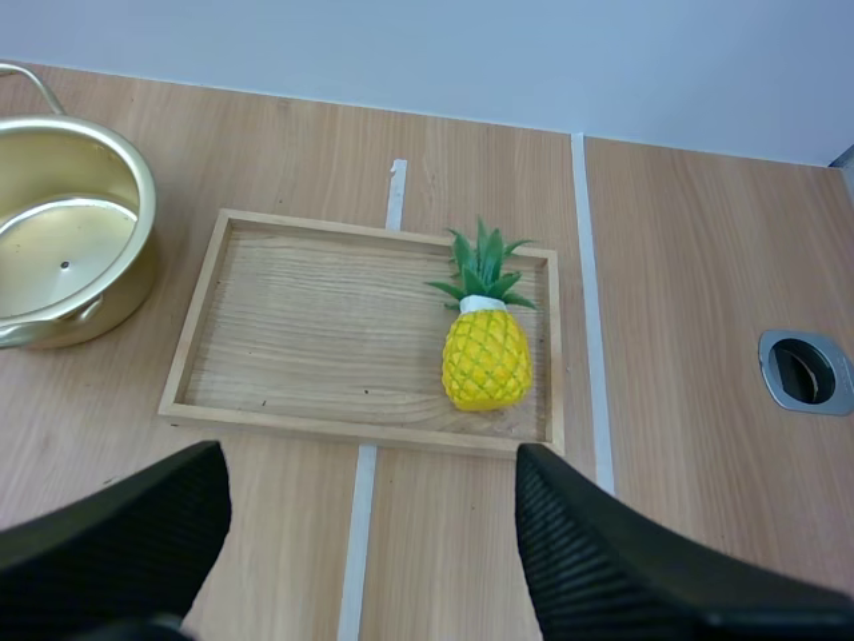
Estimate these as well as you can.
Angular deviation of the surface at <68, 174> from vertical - 8 deg
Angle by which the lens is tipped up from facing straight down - 26 deg
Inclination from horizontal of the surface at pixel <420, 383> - 0 deg
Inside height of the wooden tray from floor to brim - 16 millimeters
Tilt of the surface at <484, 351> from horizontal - 16 deg
